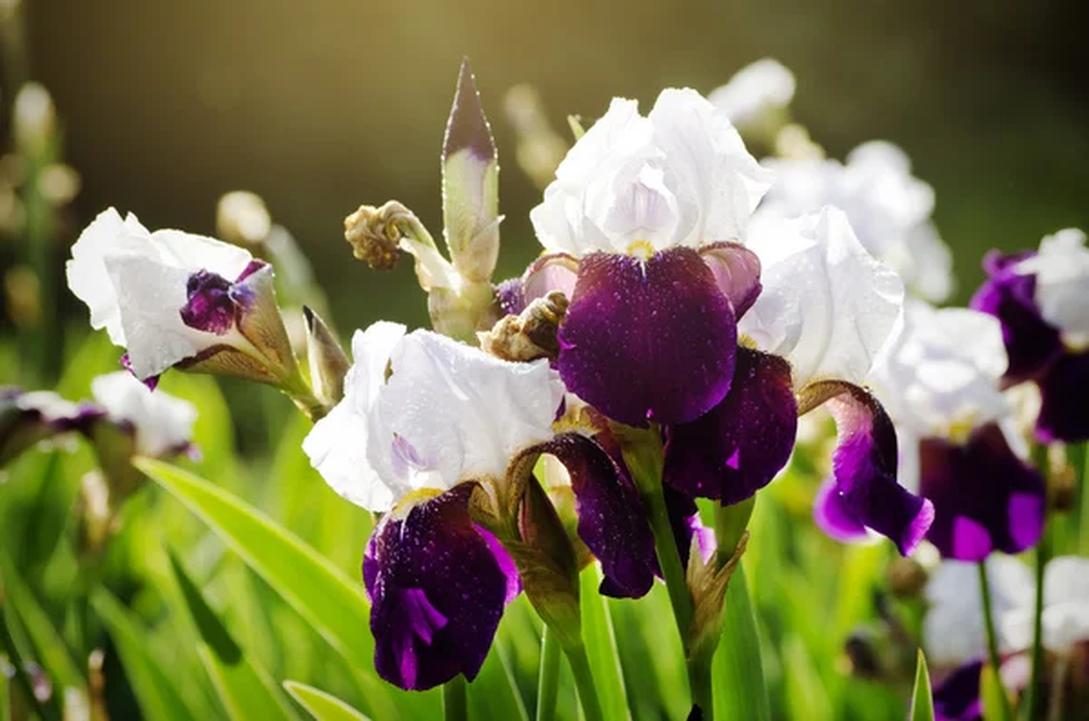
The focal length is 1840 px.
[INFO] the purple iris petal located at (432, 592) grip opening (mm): 56
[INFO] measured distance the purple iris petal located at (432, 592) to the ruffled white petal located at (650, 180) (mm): 141
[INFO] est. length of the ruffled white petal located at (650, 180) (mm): 70
